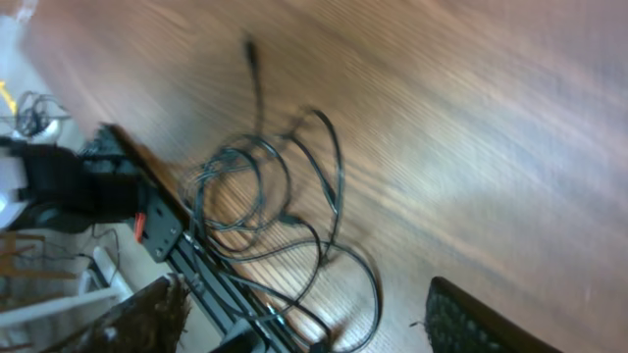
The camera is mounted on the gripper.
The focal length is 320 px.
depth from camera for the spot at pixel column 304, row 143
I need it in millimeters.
~358 mm
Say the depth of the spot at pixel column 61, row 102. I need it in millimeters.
~595 mm
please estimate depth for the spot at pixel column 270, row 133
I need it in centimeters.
~37.9 cm
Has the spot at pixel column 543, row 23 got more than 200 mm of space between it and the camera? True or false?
true
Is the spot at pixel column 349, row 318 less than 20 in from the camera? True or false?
true
